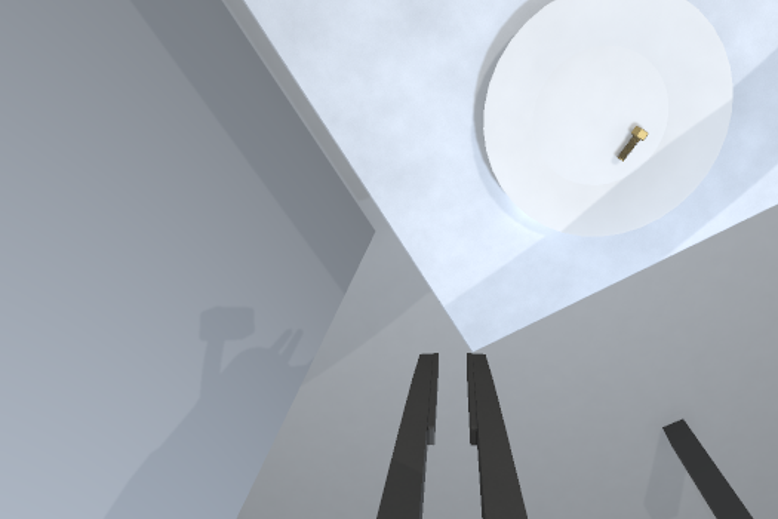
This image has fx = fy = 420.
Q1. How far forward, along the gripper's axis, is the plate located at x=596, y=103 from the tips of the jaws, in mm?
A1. Close to 259 millimeters.

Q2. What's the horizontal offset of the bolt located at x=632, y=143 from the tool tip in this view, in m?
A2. Approximately 0.159 meters to the right.

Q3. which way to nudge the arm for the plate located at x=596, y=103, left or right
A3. Right for the plate located at x=596, y=103.

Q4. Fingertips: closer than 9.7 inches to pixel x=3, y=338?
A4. nope

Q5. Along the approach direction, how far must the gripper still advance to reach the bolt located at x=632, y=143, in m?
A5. I'd say 0.253 meters.

